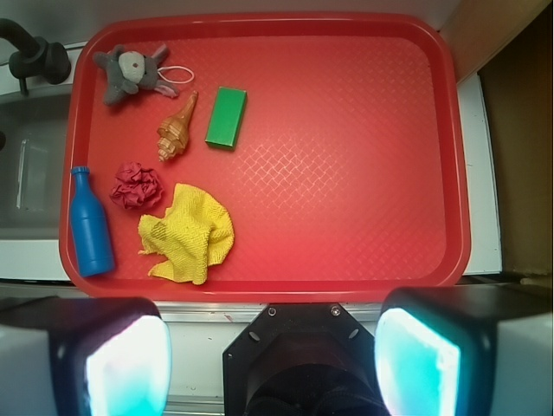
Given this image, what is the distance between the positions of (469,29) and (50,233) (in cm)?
51.5

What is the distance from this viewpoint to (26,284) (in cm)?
31.7

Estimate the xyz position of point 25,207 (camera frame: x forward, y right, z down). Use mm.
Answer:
(327, -290, -6)

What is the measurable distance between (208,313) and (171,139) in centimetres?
18.6

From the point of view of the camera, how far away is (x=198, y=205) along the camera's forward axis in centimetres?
28.1

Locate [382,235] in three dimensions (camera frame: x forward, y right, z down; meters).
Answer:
(0.298, 0.125, 0.024)

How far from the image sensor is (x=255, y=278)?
0.295 meters

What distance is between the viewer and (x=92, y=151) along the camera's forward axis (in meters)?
0.317

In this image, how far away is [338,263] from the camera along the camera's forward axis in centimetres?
29.6

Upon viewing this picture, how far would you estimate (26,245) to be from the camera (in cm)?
32.2

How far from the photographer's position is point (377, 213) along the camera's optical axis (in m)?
0.300

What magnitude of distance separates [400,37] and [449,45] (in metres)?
0.056

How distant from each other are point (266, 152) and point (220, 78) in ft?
0.333

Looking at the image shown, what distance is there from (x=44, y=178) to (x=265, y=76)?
11.43 inches

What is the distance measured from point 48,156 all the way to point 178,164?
175 millimetres

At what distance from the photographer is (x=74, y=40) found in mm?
347

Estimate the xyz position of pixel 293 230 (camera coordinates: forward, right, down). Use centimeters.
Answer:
(30.0, 3.2, 1.9)

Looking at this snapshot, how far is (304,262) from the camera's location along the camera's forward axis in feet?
0.973
